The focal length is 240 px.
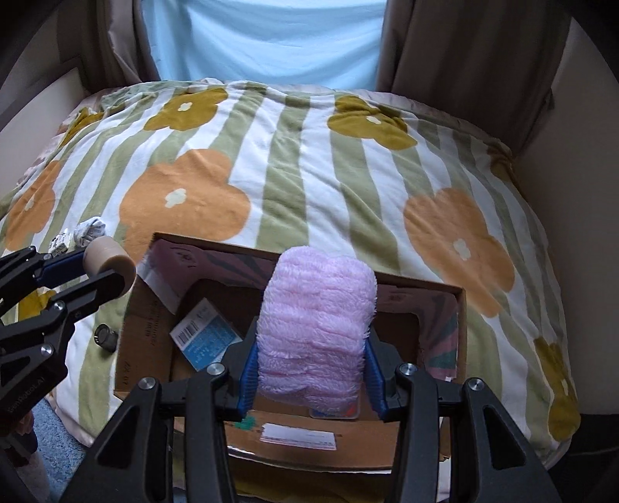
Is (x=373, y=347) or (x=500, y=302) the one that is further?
(x=500, y=302)

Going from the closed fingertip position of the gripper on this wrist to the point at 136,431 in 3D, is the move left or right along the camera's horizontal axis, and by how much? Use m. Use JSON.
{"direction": "left", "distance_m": 0.053}

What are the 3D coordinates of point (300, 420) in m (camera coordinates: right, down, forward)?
(-0.009, 0.161, 0.209)

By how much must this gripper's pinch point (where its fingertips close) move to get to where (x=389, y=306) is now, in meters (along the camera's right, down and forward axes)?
(0.087, 0.009, 0.120)

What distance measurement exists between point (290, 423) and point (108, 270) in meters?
0.208

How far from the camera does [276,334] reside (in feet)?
0.318

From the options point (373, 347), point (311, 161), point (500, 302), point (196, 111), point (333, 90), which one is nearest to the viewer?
point (373, 347)

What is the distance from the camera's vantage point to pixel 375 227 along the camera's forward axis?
1.178ft

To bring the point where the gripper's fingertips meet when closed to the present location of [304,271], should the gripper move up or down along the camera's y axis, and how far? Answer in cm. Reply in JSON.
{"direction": "up", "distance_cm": 3.3}

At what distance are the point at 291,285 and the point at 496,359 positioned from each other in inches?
13.14

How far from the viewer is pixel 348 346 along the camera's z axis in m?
0.094

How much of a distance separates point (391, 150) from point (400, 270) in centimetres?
31.9

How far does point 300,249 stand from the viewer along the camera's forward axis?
0.394 feet

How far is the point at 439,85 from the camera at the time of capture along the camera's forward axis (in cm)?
61.3

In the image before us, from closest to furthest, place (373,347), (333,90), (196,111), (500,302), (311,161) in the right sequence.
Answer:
(373,347) < (500,302) < (311,161) < (196,111) < (333,90)

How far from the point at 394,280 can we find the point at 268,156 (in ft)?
1.277

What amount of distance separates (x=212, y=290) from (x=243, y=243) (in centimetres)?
8.3

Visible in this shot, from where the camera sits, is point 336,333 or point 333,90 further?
point 333,90

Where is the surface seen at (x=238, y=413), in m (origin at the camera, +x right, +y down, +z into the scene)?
(-0.023, 0.049, 0.065)

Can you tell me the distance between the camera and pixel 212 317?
24.5cm

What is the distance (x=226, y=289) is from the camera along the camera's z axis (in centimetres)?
28.1

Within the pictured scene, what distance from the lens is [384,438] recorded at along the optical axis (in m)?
0.175

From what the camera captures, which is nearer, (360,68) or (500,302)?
(500,302)

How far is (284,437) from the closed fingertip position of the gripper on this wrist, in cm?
12.6

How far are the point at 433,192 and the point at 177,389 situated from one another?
516 mm

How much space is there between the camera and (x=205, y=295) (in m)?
0.276

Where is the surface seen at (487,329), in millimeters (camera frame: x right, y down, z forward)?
(261, 94, 267)
